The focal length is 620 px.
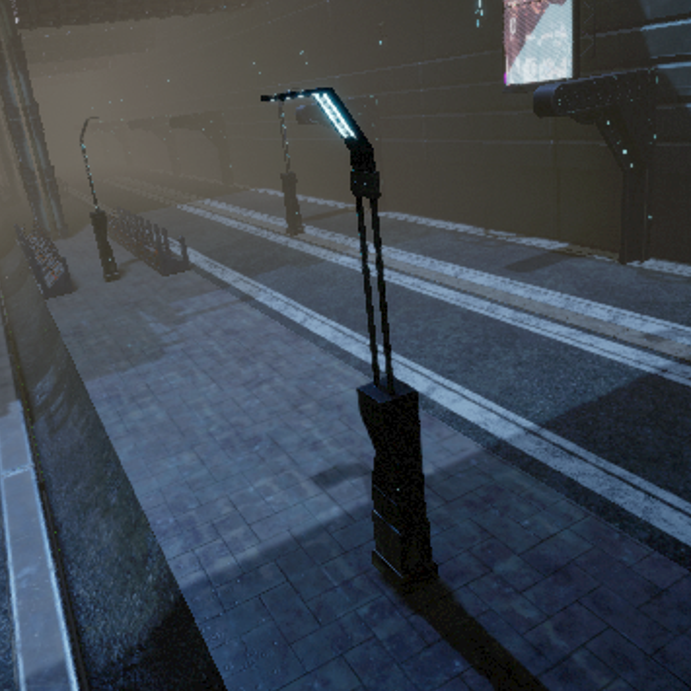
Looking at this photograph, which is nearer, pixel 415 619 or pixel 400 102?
pixel 415 619

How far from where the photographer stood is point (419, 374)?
41.5 feet

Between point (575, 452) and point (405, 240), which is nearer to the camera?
point (575, 452)

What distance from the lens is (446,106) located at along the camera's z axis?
22141 mm

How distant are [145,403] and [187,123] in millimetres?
31024

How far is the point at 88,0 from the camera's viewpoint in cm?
2688

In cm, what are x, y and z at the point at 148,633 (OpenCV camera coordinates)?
(-257, 368, 815)

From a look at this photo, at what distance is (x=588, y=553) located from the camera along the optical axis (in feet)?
26.2

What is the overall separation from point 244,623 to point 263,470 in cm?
300

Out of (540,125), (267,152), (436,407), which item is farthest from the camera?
(267,152)

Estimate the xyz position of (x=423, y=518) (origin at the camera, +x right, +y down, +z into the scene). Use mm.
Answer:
(836, 1916, 7347)

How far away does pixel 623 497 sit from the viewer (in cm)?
885

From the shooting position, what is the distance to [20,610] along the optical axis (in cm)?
821

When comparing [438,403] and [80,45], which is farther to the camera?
[80,45]

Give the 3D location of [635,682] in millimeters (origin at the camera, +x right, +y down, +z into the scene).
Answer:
(2670, 3114, 6445)

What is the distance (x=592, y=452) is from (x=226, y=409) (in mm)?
6343

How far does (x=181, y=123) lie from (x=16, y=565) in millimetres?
34765

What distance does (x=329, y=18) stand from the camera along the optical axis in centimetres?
2647

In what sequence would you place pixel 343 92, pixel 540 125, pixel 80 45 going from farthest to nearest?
pixel 80 45 > pixel 343 92 > pixel 540 125

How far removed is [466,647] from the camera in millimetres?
6894

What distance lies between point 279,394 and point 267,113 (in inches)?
1031

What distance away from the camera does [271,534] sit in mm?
8681

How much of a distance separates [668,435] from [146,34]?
162ft
